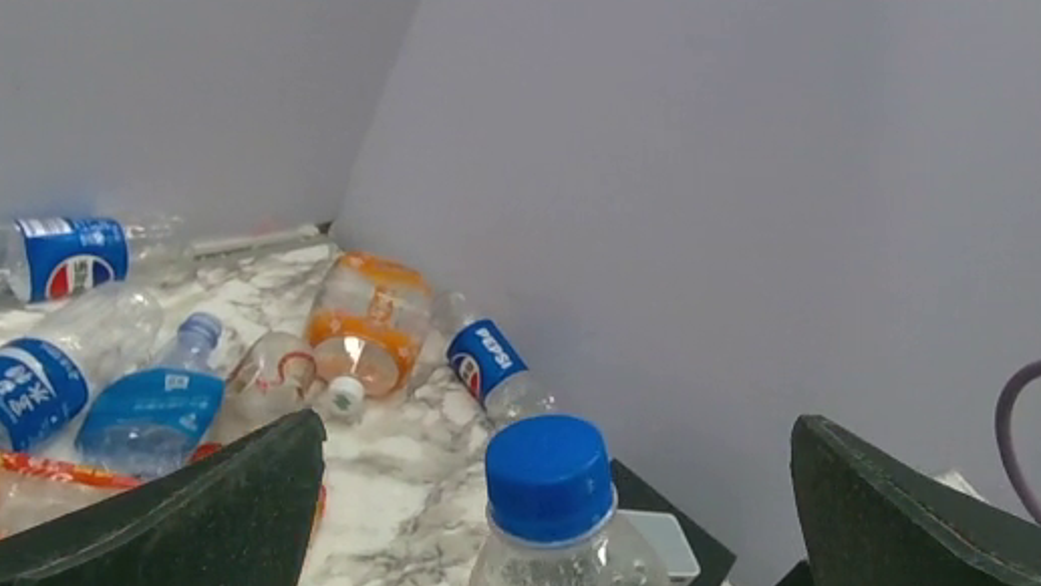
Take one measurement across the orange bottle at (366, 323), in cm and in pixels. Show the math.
Physical size ~ 10.4 cm
Opposite edges: (313, 306), (422, 342)
Size in the image = sqrt((422 - 313)**2 + (342 - 306)**2) = 115 px
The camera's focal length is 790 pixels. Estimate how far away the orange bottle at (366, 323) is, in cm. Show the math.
Depth = focal length * physical size / size in the image = 790 * 10.4 / 115 = 71.4 cm
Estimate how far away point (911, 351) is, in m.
0.69
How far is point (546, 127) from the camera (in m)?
0.81
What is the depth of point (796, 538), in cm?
77.9
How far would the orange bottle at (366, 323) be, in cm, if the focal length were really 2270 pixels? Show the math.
Depth = focal length * physical size / size in the image = 2270 * 10.4 / 115 = 205.3 cm
